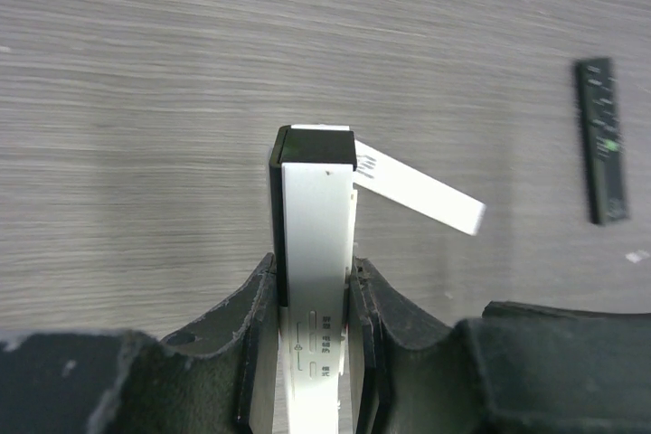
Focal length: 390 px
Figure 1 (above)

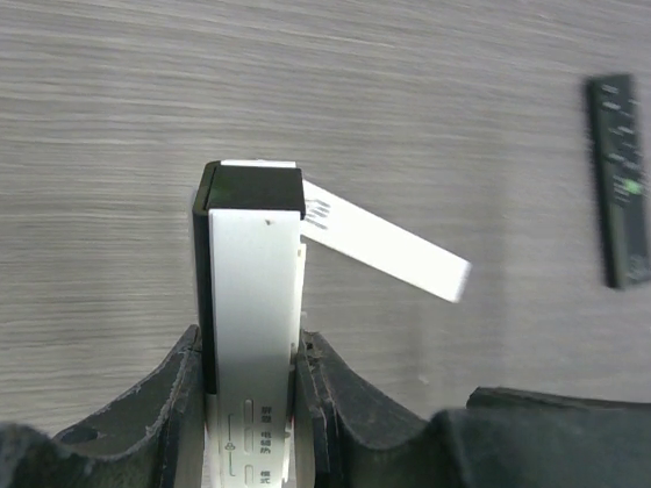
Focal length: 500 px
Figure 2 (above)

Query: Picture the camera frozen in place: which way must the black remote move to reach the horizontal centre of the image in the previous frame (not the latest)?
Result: Left
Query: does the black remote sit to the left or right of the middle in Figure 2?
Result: Right
